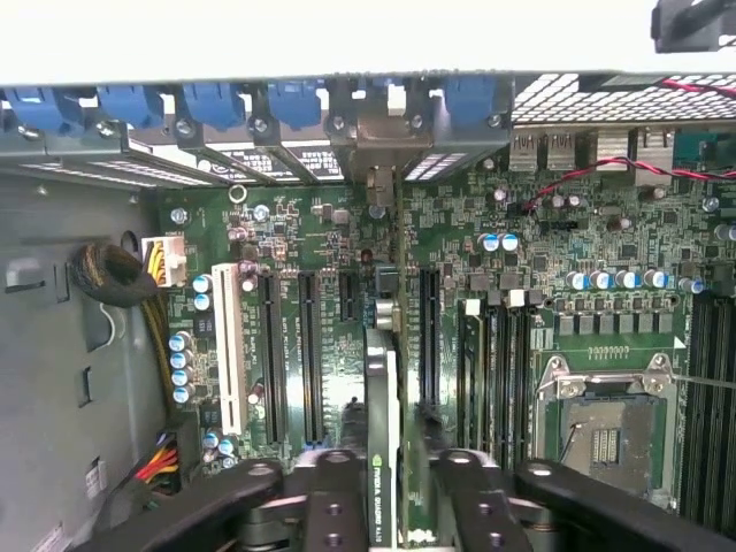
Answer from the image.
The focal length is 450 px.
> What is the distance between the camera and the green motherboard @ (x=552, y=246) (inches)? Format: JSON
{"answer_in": 9.1}
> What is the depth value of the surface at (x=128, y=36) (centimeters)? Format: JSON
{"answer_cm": 7.5}
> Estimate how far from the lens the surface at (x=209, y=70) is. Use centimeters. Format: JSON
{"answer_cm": 7.7}
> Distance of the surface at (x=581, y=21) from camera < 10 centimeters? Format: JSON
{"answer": true}
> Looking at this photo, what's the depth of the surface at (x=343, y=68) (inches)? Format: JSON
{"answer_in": 3.0}
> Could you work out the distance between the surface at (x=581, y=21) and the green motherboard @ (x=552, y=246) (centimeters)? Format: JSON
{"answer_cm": 16.8}
